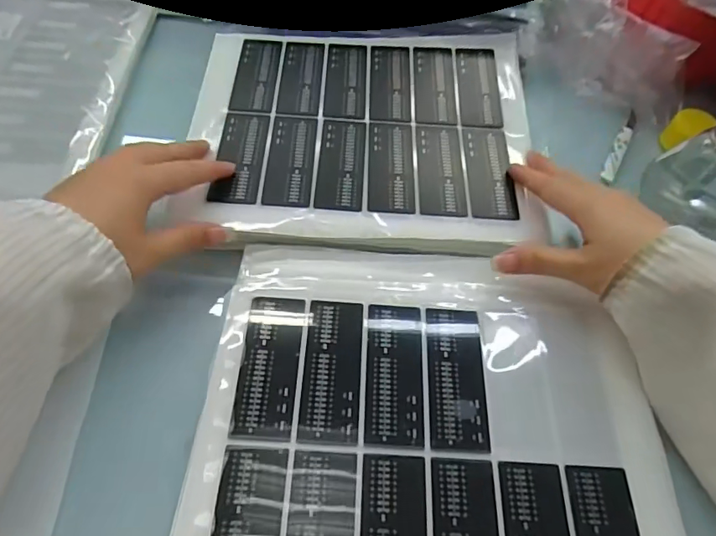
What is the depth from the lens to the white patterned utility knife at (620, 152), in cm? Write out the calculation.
Edge pixels: (634, 110), (604, 183)
True size across the view ≈ 7.3 cm
Size in the image = √((634 - 604)² + (183 - 110)²) = 79 px
Focal length ≈ 510 px
Distance from the camera = focal length · true size / size in the image = 510 · 7.3 / 79 = 47.1 cm
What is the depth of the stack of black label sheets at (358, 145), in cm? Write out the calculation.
Edge pixels: (168, 210), (545, 212)
True size across the view ≈ 30.7 cm
Size in the image = √((545 - 168)² + (212 - 210)²) = 377 px
Distance from the camera = focal length · true size / size in the image = 510 · 30.7 / 377 = 41.5 cm
